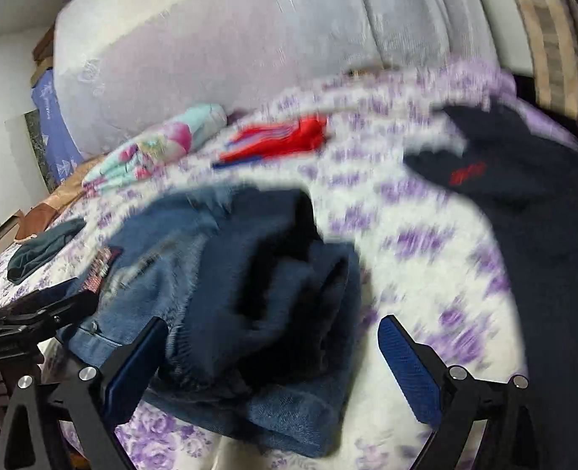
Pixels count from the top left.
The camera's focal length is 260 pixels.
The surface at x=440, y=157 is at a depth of 28.9 cm.
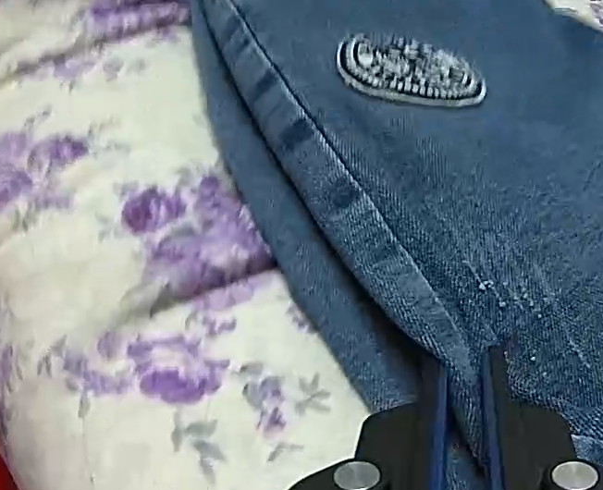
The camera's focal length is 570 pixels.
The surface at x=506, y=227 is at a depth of 13.6 cm.
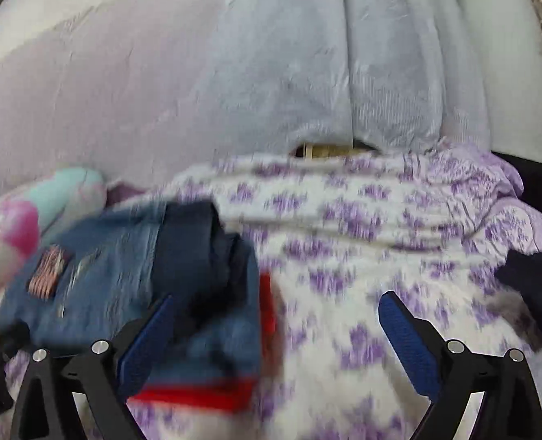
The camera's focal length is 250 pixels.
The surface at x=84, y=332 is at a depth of 11.2 cm.
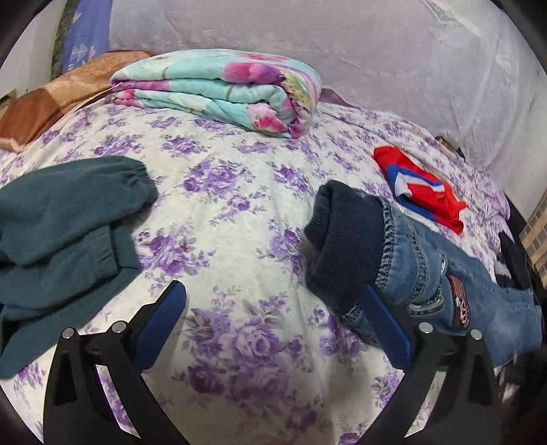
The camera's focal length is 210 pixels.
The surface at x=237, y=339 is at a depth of 10.5 cm.
